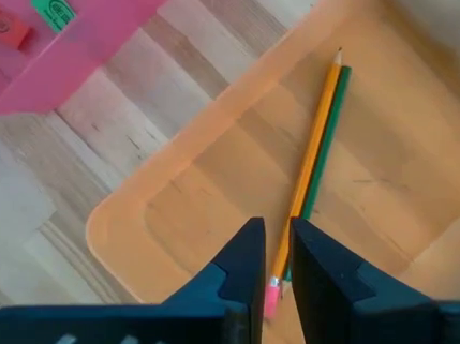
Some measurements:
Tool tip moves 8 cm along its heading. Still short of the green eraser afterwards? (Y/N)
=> Y
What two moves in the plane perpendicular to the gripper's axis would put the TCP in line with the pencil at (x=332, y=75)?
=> 5.1 cm to the right, 3.4 cm up
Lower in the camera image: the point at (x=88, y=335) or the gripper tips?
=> the point at (x=88, y=335)
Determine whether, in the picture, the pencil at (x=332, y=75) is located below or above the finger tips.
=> above
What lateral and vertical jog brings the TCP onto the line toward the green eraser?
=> 15.2 cm to the left, 8.1 cm up
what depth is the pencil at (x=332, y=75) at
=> 25.2 cm
